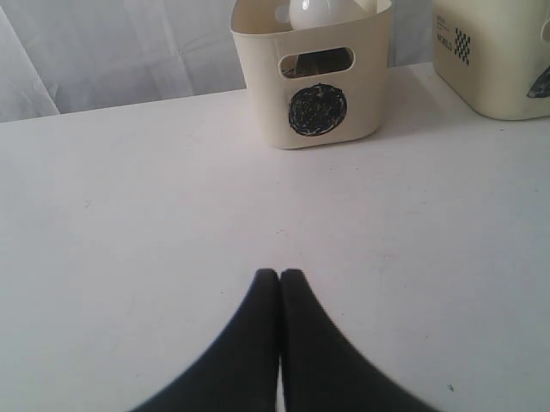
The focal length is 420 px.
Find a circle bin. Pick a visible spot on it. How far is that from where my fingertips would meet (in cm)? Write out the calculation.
Where the fingertips would meet: pixel (279, 299), depth ≈ 12.0 cm
Circle bin: pixel (331, 103), depth ≈ 46.9 cm
Ahead = object depth - fingertip depth = 46.9 - 12.0 = 34.9 cm
Right of the fingertips ≈ 6.2 cm
Down from the fingertips ≈ -12.5 cm
Total distance = √(ahead² + right² + down²) = √(34.9² + 6.2² + (-12.5)²) = 37.6 cm
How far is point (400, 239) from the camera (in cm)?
36.3
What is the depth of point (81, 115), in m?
0.717
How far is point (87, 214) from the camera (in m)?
0.470
